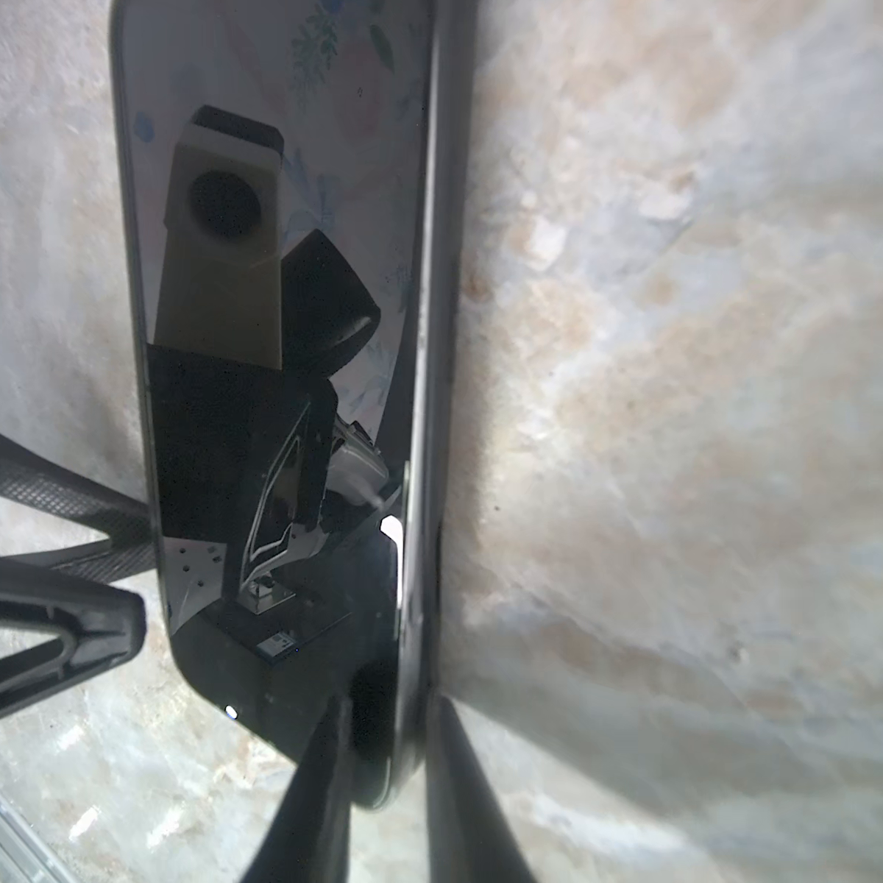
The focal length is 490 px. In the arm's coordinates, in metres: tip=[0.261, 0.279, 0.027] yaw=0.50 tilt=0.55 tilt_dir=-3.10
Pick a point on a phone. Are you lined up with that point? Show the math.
Phone: at (296, 108)
Spot straight below the gripper: (394, 709)
Error right in the image ≈ -0.019 m
Error up in the image ≈ 0.104 m
Image right, in the arm's axes = (cos(yaw), sin(yaw)) = (cos(0.50), sin(0.50)) = (0.878, 0.479)
Image up, in the arm's axes = (-sin(yaw), cos(yaw)) = (-0.479, 0.878)
Move = error right × image right + error up × image up = -0.019 × (0.878, 0.479) + 0.104 × (-0.479, 0.878) = (-0.066, 0.082) m
Goal = tip + move = (0.261, 0.279) + (-0.066, 0.082) = (0.195, 0.361) m
Length of the move = √((-0.066)² + 0.082²) = 0.105 m
Lined up (within 0.02 m)? 0.105 ≥ 0.02, so no
